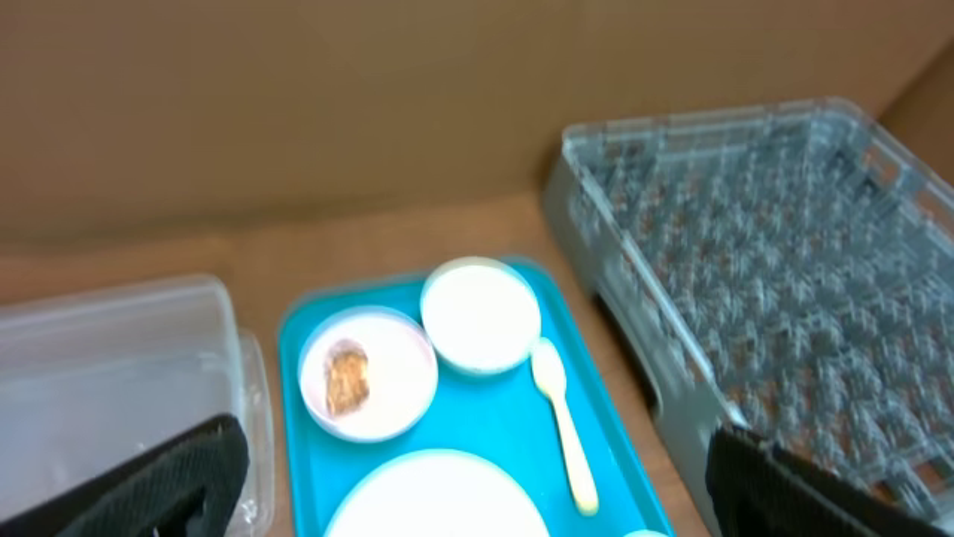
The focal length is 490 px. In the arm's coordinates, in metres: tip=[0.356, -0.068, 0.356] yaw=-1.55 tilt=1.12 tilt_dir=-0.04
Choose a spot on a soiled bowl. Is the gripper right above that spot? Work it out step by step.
Soiled bowl: pixel (376, 328)
Going straight down, the gripper lands: below the image
Gap right in the image ≈ -0.054 m
Gap up in the image ≈ 0.210 m
Image right, in the arm's axes = (cos(yaw), sin(yaw)) = (cos(-1.55), sin(-1.55)) = (0.021, -1.000)
Image up, in the arm's axes = (-sin(yaw), cos(yaw)) = (1.000, 0.021)
Move = gap right · image right + gap up · image up = -0.054 · (0.021, -1.000) + 0.210 · (1.000, 0.021) = (0.209, 0.058) m
New position = tip + move = (0.356, -0.068) + (0.209, 0.058) = (0.565, -0.010) m
Distance to move = √(0.209² + 0.058²) = 0.217 m
Lined up (within 0.02 m)? 0.217 ≥ 0.02, so no
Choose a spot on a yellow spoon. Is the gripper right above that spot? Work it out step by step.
Yellow spoon: pixel (544, 357)
Going straight down, the gripper lands: below the image
Gap right in the image ≈ 0.118 m
Gap up in the image ≈ 0.207 m
Image right, in the arm's axes = (cos(yaw), sin(yaw)) = (cos(-1.55), sin(-1.55)) = (0.021, -1.000)
Image up, in the arm's axes = (-sin(yaw), cos(yaw)) = (1.000, 0.021)
Move = gap right · image right + gap up · image up = 0.118 · (0.021, -1.000) + 0.207 · (1.000, 0.021) = (0.209, -0.114) m
New position = tip + move = (0.356, -0.068) + (0.209, -0.114) = (0.565, -0.182) m
Distance to move = √(0.209² + (-0.114)²) = 0.238 m
Lined up (within 0.02 m)? 0.238 ≥ 0.02, so no
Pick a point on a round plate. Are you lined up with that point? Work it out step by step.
Round plate: pixel (479, 299)
Going straight down, the gripper lands: below the image
Gap right in the image ≈ 0.049 m
Gap up in the image ≈ 0.268 m
Image right, in the arm's axes = (cos(yaw), sin(yaw)) = (cos(-1.55), sin(-1.55)) = (0.021, -1.000)
Image up, in the arm's axes = (-sin(yaw), cos(yaw)) = (1.000, 0.021)
Move = gap right · image right + gap up · image up = 0.049 · (0.021, -1.000) + 0.268 · (1.000, 0.021) = (0.269, -0.043) m
New position = tip + move = (0.356, -0.068) + (0.269, -0.043) = (0.625, -0.111) m
Distance to move = √(0.269² + (-0.043)²) = 0.272 m
Lined up (within 0.02 m)? 0.272 ≥ 0.02, so no
